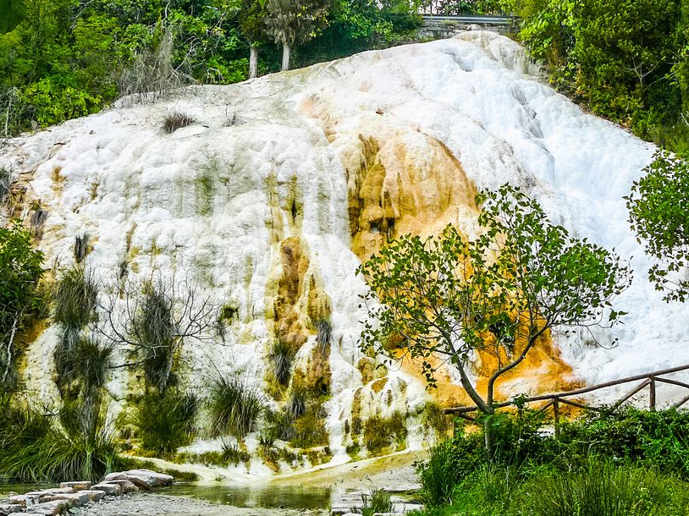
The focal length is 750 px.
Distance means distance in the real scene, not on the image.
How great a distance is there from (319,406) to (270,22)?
12.6 metres

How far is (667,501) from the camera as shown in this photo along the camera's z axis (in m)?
4.97

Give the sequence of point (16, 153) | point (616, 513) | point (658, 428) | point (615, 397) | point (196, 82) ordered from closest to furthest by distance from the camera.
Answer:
point (616, 513) < point (658, 428) < point (615, 397) < point (16, 153) < point (196, 82)

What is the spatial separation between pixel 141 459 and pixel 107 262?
4.33 meters

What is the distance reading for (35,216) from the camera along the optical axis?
46.7ft

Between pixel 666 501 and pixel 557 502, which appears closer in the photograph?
pixel 557 502

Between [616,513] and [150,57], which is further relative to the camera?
[150,57]

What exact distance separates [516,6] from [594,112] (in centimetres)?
555

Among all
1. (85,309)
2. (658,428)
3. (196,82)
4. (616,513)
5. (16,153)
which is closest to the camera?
(616,513)

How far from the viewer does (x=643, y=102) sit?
16969mm

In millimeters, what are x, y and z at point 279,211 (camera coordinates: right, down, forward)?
(-1234, -896, 14336)

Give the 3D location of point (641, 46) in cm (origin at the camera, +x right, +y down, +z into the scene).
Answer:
(661, -472, 1658)

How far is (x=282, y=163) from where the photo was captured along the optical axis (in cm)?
1490

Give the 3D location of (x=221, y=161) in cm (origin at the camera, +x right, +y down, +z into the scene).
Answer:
(-243, -191, 1483)

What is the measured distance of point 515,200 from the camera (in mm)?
13572

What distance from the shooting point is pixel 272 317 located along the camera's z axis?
41.3 feet

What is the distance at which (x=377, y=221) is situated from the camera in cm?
1425

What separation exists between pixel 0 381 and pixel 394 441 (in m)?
5.71

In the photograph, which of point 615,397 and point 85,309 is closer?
point 615,397

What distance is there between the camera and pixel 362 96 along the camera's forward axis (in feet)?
57.5

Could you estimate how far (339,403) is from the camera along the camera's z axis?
444 inches

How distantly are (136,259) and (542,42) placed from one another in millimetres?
12089

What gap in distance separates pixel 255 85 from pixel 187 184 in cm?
571
